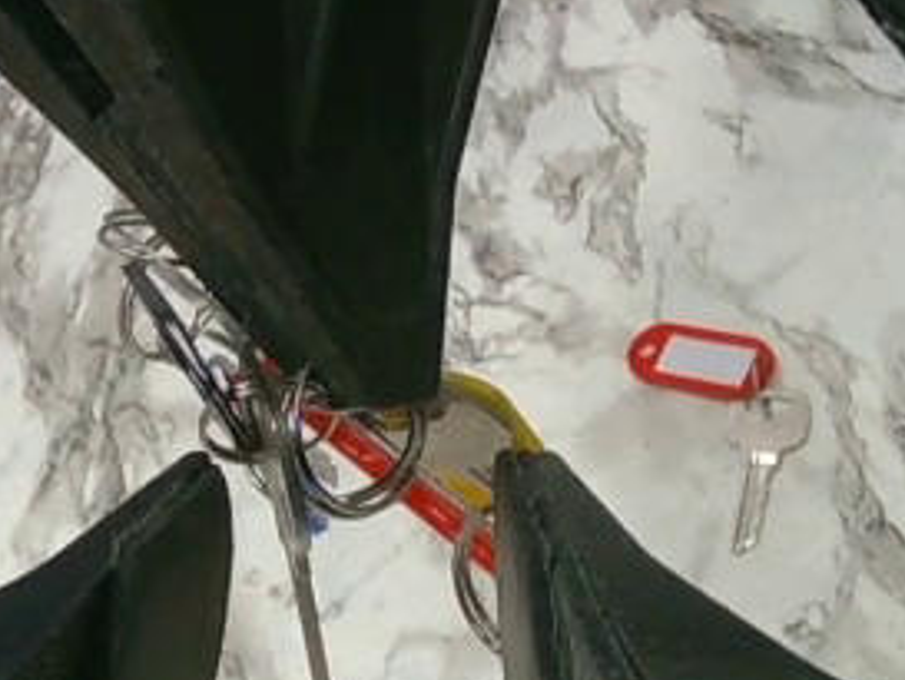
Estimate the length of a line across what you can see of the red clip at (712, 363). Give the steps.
Physical size ≈ 4.7 cm
Edges: (630, 350), (774, 374)
Apparent size = √((774 - 630)² + (374 - 350)²) = 146 px
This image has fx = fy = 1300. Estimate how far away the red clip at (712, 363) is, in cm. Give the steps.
Depth = focal length × physical size / apparent size = 1300 × 4.7 / 146 = 41.8 cm
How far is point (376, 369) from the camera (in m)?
0.157
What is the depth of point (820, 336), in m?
0.394
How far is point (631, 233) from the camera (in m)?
0.448
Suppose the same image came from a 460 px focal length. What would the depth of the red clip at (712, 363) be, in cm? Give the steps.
Depth = focal length × physical size / apparent size = 460 × 4.7 / 146 = 14.8 cm
